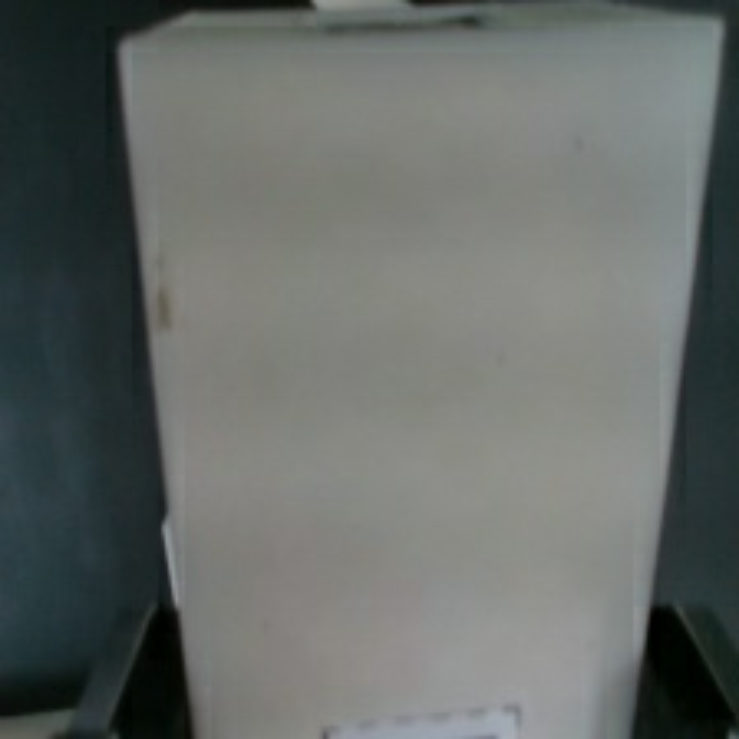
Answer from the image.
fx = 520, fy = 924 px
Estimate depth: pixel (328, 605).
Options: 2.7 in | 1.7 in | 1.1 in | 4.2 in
2.7 in
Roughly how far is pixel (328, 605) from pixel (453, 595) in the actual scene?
0.6 in
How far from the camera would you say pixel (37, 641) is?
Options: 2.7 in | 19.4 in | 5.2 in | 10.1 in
10.1 in
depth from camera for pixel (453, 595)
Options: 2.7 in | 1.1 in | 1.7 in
2.7 in
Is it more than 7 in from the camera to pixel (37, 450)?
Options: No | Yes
Yes
